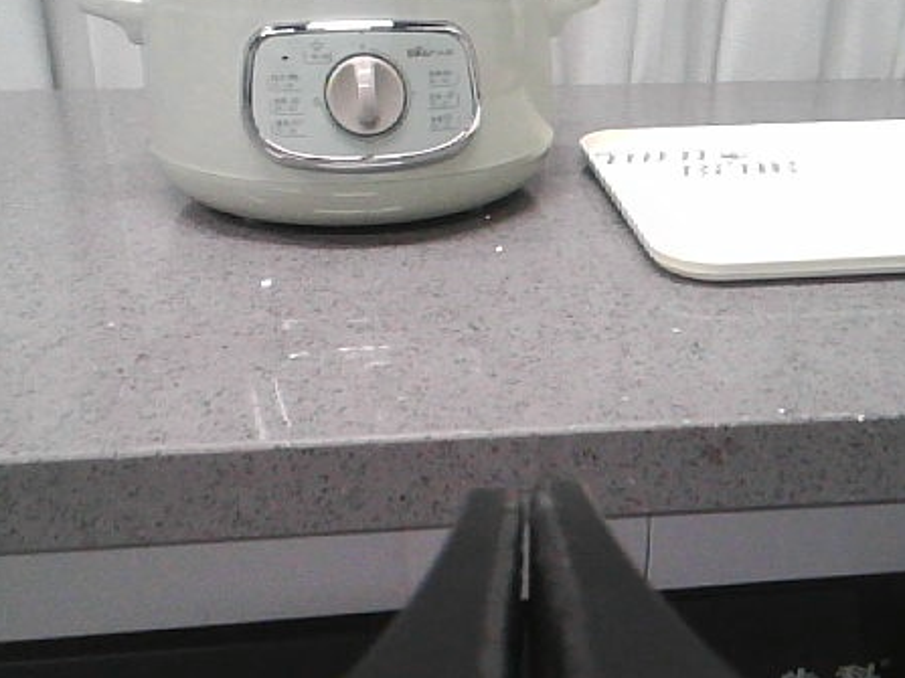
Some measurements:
**Question:** How far does the arm still need to advance before the fingertips are even with the pot?
**Answer:** ~39.6 cm

**Question:** Does reaching the pot mean moving the hand left or right?
**Answer:** left

